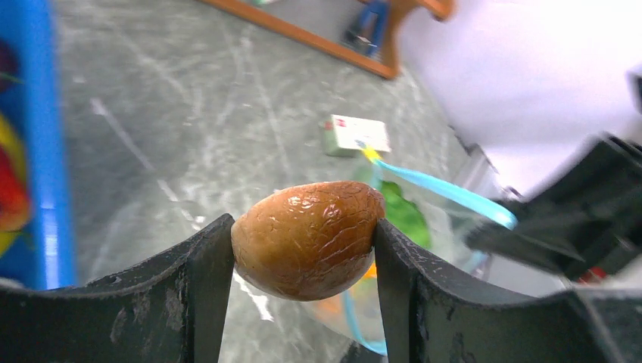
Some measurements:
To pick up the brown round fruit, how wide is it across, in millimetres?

about 55 millimetres

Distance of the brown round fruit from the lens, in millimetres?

about 120 millimetres

